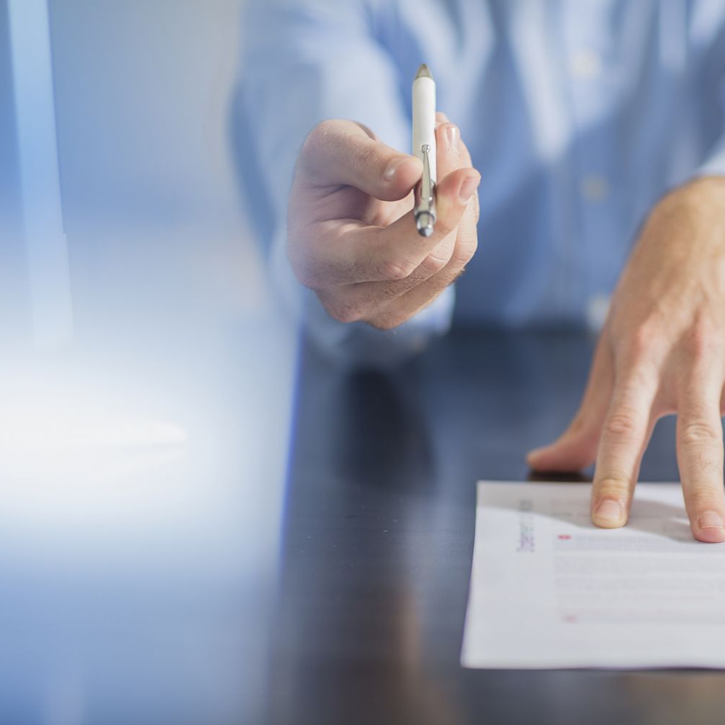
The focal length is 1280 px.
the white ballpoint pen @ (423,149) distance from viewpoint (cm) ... 56
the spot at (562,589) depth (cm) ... 57
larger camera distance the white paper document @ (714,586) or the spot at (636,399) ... spot at (636,399)
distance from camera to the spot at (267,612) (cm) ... 55
